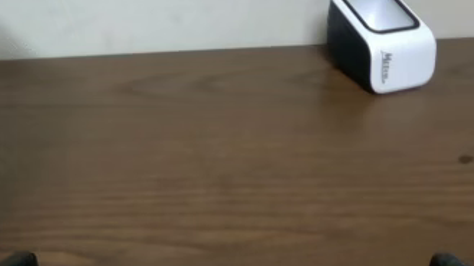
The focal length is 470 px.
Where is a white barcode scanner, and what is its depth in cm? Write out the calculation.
Position in the image: (383, 36)
Edges: (326, 40), (435, 40)
Size in the image = 435 - 326 = 109 px
True size ≈ 12.4 cm
Depth = focal length · true size / size in the image = 470 · 12.4 / 109 = 53.5 cm
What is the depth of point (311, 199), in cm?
37.0
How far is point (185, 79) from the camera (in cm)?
54.8
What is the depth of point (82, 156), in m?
0.42
